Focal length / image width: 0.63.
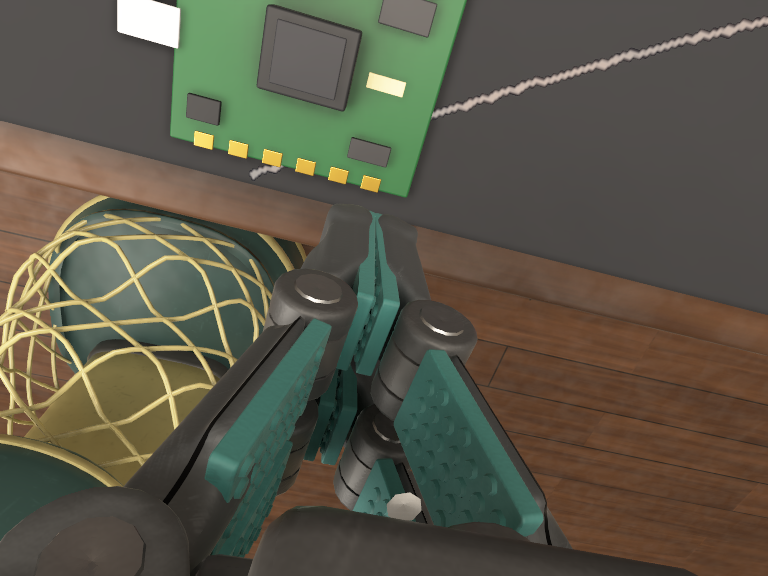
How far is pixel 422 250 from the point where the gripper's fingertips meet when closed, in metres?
0.301

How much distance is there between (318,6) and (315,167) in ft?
0.344

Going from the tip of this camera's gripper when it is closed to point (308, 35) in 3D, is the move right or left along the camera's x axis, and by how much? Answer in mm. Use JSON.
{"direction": "left", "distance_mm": 37}

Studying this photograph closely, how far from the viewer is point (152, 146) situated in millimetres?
367

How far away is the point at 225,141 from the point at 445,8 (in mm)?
176

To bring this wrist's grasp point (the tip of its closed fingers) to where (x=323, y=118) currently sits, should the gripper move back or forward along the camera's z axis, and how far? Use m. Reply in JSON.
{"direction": "forward", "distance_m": 0.216}

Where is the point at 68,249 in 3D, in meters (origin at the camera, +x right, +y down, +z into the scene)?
(-0.516, -0.063, 0.808)

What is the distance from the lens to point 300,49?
0.312 meters

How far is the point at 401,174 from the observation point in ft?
1.219

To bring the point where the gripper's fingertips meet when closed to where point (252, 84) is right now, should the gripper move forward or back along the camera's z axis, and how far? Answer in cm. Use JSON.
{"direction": "forward", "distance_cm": 20.5}

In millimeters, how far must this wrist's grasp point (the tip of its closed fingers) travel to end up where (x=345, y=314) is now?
47

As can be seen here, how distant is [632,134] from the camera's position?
1.183 feet

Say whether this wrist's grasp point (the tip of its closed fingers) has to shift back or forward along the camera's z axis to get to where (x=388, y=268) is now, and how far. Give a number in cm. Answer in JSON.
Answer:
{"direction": "back", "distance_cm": 2.5}

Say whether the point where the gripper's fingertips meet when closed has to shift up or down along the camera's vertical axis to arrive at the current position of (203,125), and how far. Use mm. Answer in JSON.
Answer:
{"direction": "up", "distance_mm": 124}

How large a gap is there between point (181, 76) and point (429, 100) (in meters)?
0.171

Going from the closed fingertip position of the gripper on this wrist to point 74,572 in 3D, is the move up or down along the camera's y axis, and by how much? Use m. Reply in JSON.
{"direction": "down", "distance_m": 0.016}

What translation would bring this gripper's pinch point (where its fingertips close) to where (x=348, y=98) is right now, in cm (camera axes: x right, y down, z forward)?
(-1.5, -14.0, 20.9)

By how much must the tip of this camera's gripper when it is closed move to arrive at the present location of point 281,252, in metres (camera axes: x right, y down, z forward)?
(-0.208, -0.083, 0.914)

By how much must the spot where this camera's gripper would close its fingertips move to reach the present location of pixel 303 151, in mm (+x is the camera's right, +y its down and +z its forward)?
(-49, -108, 228)

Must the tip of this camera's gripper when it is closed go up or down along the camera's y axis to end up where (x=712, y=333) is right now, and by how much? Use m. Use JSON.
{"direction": "down", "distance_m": 0.036}
